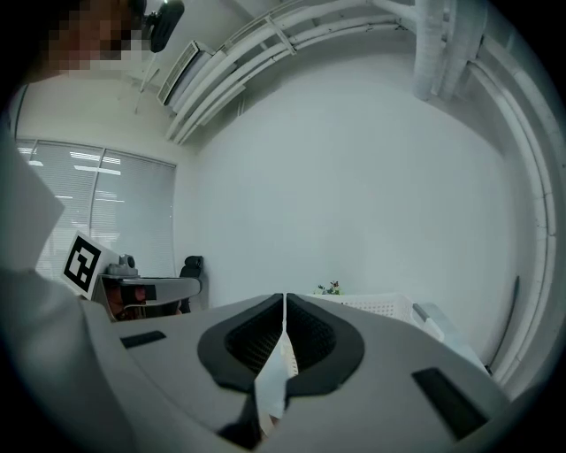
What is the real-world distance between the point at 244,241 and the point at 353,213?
83.1 cm

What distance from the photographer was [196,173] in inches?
65.32

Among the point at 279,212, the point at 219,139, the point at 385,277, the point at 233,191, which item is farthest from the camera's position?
the point at 219,139

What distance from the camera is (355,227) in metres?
0.65

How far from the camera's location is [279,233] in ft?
2.92

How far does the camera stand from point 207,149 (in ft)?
5.11

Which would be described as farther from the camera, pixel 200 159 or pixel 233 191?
pixel 200 159

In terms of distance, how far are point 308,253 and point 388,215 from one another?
0.48 meters

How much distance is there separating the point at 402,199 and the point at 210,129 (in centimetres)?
245.2

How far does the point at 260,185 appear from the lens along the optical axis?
1.00 m

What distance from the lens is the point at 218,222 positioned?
127.5 centimetres

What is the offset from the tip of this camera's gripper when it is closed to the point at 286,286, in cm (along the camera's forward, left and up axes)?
(73.8, -0.9, -34.3)

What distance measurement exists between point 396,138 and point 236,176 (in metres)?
1.25

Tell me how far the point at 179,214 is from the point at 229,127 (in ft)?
4.25

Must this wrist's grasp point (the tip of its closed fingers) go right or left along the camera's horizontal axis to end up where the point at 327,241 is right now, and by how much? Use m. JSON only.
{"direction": "right", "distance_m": 0.240}

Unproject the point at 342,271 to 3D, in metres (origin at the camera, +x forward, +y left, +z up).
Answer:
(0.667, -0.306, -0.239)

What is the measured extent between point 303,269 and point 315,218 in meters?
0.31

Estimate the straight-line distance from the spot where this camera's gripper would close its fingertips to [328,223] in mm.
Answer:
669

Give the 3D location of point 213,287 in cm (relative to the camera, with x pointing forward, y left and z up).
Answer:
(133.5, 82.2, -68.7)

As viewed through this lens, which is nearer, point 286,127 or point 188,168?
point 286,127

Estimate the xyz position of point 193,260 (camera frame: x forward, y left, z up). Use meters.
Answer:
(1.424, 1.139, -0.415)

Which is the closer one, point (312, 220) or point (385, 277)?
point (385, 277)

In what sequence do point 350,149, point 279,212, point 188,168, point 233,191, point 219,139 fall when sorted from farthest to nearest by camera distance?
point 188,168
point 219,139
point 233,191
point 279,212
point 350,149

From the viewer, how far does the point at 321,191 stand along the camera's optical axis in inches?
29.63

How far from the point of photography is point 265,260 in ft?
3.11

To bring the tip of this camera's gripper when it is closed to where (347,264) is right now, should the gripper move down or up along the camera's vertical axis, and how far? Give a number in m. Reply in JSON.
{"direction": "down", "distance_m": 0.145}

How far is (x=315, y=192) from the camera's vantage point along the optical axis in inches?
30.41
